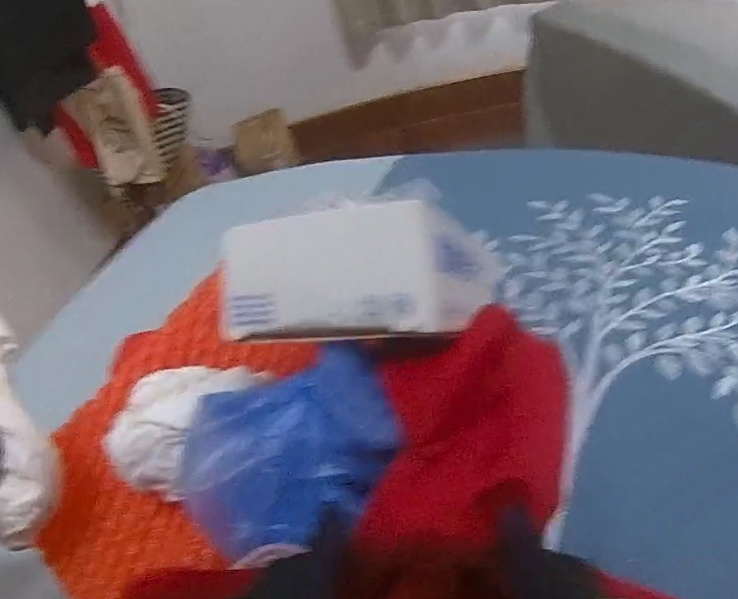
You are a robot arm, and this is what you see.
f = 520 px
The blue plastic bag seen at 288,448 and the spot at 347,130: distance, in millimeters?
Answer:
roughly 2122mm
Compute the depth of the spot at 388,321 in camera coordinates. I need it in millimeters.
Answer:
roughly 123mm
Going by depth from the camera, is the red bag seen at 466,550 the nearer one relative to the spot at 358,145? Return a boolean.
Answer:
true
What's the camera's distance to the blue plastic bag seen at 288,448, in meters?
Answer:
roughly 0.12m
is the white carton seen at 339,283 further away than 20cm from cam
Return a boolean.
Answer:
false
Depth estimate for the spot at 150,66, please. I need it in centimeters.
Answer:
roughly 188cm
